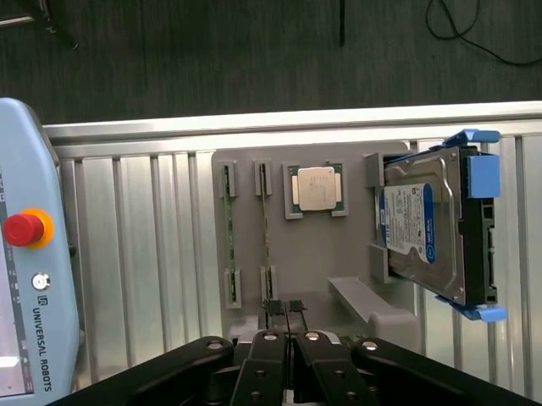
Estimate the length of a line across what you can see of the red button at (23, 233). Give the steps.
Real span: about 2.8 cm
Endpoints: (23, 214), (23, 246)
Span in pixels = 246 - 214 = 32 px
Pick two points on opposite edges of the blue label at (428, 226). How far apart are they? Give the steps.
Real span: about 5.7 cm
Endpoints: (427, 184), (430, 263)
Span in pixels = sqrt((430 - 427)^2 + (263 - 184)^2) = 79 px
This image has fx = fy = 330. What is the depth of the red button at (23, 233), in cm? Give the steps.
Distance = focal length * real span / span in pixels = 330 * 2.8 / 32 = 28.9 cm
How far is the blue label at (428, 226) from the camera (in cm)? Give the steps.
Distance = focal length * real span / span in pixels = 330 * 5.7 / 79 = 23.8 cm
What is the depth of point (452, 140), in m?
0.219
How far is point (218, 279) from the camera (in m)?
0.351
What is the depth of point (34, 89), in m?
1.150
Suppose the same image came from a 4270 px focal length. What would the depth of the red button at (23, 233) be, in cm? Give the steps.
Distance = focal length * real span / span in pixels = 4270 * 2.8 / 32 = 373.6 cm
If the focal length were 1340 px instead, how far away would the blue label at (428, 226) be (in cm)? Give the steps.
Distance = focal length * real span / span in pixels = 1340 * 5.7 / 79 = 96.7 cm
